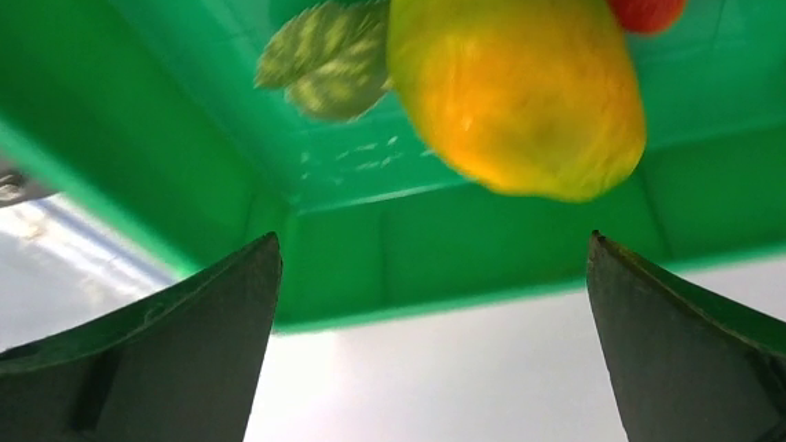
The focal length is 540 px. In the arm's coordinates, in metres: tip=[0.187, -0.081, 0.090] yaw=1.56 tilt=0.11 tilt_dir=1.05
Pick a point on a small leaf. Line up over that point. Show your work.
Small leaf: at (325, 57)
Going straight down, the gripper lands at: (410, 56)
Gap right in the image ≈ -0.028 m
Gap up in the image ≈ 0.013 m
Image right, in the arm's axes = (cos(yaw), sin(yaw)) = (cos(1.56), sin(1.56)) = (0.011, 1.000)
Image up, in the arm's axes = (-sin(yaw), cos(yaw)) = (-1.000, 0.011)
Move = gap right × image right + gap up × image up = -0.028 × (0.011, 1.000) + 0.013 × (-1.000, 0.011) = (-0.013, -0.028) m
Goal = tip + move = (0.187, -0.081) + (-0.013, -0.028) = (0.174, -0.109) m
Length of the move = √((-0.013)² + (-0.028)²) = 0.031 m
Already lined up (within 0.02 m)? 0.031 ≥ 0.02, so no
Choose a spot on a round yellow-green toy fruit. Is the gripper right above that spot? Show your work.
Round yellow-green toy fruit: at (512, 72)
Going straight down, the gripper lands at: (410, 56)
Gap right in the image ≈ 0.022 m
Gap up in the image ≈ 0.045 m, after correcting for the viewing angle (in raw pixels, the point is below the landing spot)
Image right, in the arm's axes = (cos(yaw), sin(yaw)) = (cos(1.56), sin(1.56)) = (0.011, 1.000)
Image up, in the arm's axes = (-sin(yaw), cos(yaw)) = (-1.000, 0.011)
Move = gap right × image right + gap up × image up = 0.022 × (0.011, 1.000) + 0.045 × (-1.000, 0.011) = (-0.045, 0.022) m
Goal = tip + move = (0.187, -0.081) + (-0.045, 0.022) = (0.142, -0.059) m
Length of the move = √((-0.045)² + 0.022²) = 0.050 m
Lined up (within 0.02 m)? 0.050 ≥ 0.02, so no
